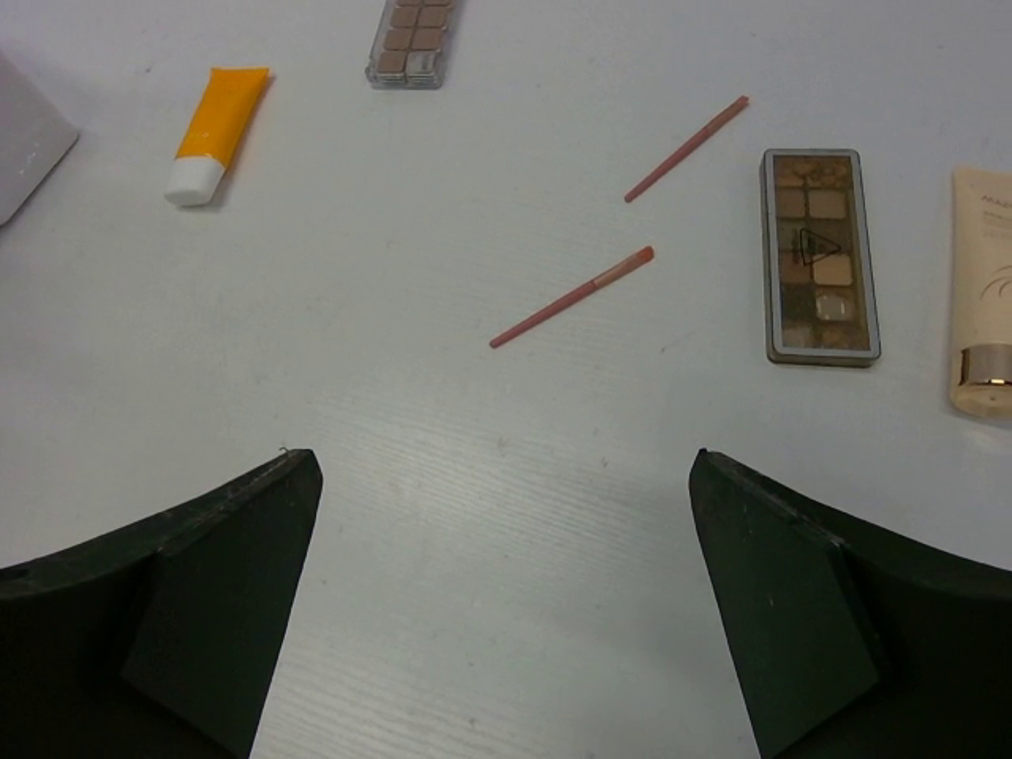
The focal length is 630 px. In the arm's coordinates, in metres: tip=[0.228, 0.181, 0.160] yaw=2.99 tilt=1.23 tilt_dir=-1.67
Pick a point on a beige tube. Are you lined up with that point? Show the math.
Beige tube: at (989, 291)
Spot straight below the gripper: (552, 544)
Error right in the picture ≈ 0.209 m
Error up in the picture ≈ 0.109 m
Picture right, in the arm's axes = (cos(yaw), sin(yaw)) = (cos(2.99), sin(2.99)) = (-0.989, 0.151)
Picture up, in the arm's axes = (-sin(yaw), cos(yaw)) = (-0.151, -0.989)
Move = error right * picture right + error up * picture up = 0.209 * (-0.989, 0.151) + 0.109 * (-0.151, -0.989) = (-0.223, -0.076) m
Target = tip + move = (0.228, 0.181) + (-0.223, -0.076) = (0.005, 0.105) m
Distance to move = sqrt((-0.223)^2 + (-0.076)^2) = 0.236 m
Lined up (within 0.02 m)? 0.236 >= 0.02, so no
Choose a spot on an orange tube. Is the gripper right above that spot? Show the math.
Orange tube: at (215, 133)
Spot straight below the gripper: (552, 544)
Error right in the picture ≈ -0.213 m
Error up in the picture ≈ 0.262 m
Picture right, in the arm's axes = (cos(yaw), sin(yaw)) = (cos(2.99), sin(2.99)) = (-0.989, 0.151)
Picture up, in the arm's axes = (-sin(yaw), cos(yaw)) = (-0.151, -0.989)
Move = error right * picture right + error up * picture up = -0.213 * (-0.989, 0.151) + 0.262 * (-0.151, -0.989) = (0.171, -0.291) m
Target = tip + move = (0.228, 0.181) + (0.171, -0.291) = (0.399, -0.110) m
Distance to move = sqrt(0.171^2 + (-0.291)^2) = 0.338 m
Lined up (within 0.02 m)? 0.338 >= 0.02, so no
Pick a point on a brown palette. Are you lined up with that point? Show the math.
Brown palette: at (818, 253)
Spot straight below the gripper: (552, 544)
Error right in the picture ≈ 0.146 m
Error up in the picture ≈ 0.147 m
Picture right, in the arm's axes = (cos(yaw), sin(yaw)) = (cos(2.99), sin(2.99)) = (-0.989, 0.151)
Picture up, in the arm's axes = (-sin(yaw), cos(yaw)) = (-0.151, -0.989)
Move = error right * picture right + error up * picture up = 0.146 * (-0.989, 0.151) + 0.147 * (-0.151, -0.989) = (-0.167, -0.123) m
Target = tip + move = (0.228, 0.181) + (-0.167, -0.123) = (0.061, 0.058) m
Distance to move = sqrt((-0.167)^2 + (-0.123)^2) = 0.207 m
Lined up (within 0.02 m)? 0.207 >= 0.02, so no
